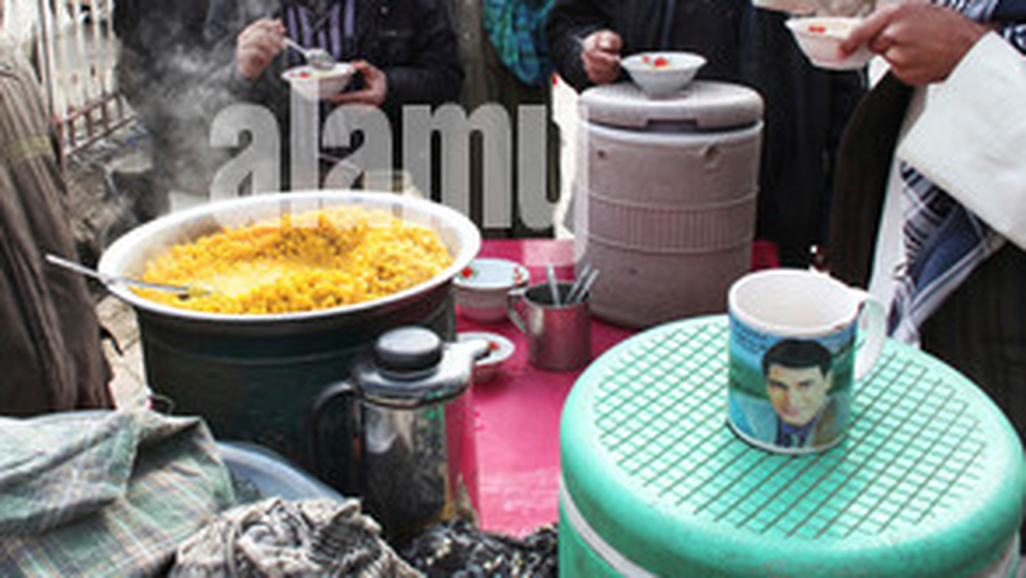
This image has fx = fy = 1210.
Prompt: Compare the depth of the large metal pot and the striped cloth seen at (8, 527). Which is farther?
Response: The large metal pot.

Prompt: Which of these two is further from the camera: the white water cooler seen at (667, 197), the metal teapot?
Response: The white water cooler.

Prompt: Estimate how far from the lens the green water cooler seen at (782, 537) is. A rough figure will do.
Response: About 0.9 m.

